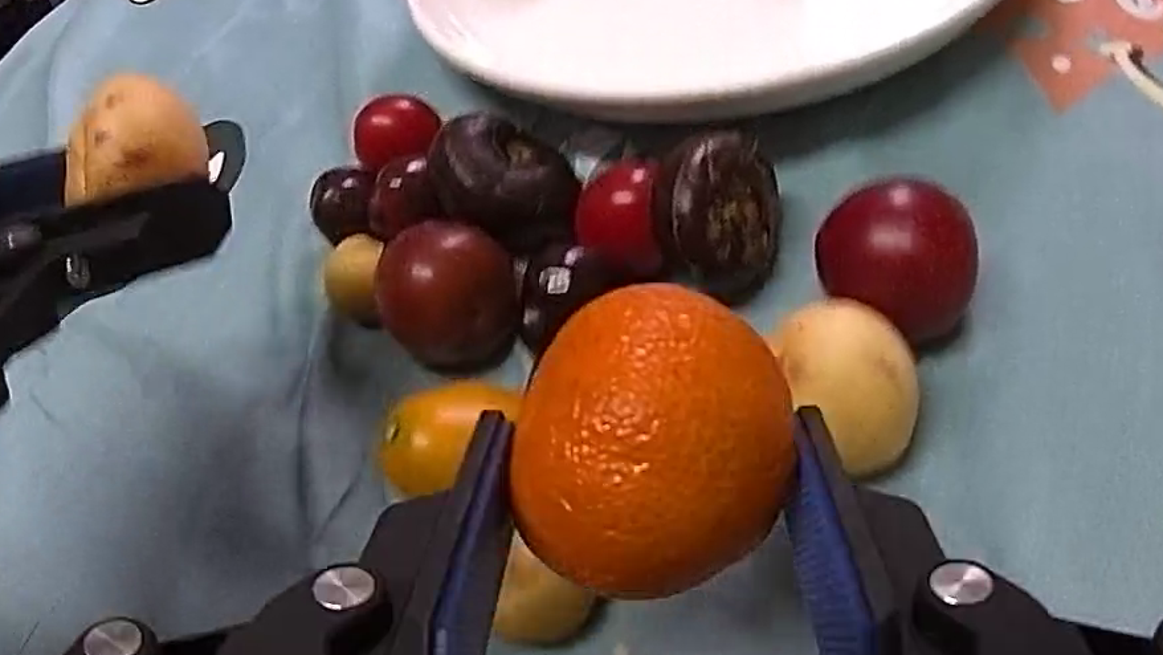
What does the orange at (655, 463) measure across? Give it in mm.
Around 36mm across.
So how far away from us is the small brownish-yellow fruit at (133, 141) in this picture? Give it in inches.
Approximately 5.6in.
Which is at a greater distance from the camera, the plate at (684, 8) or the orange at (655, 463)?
It would be the plate.
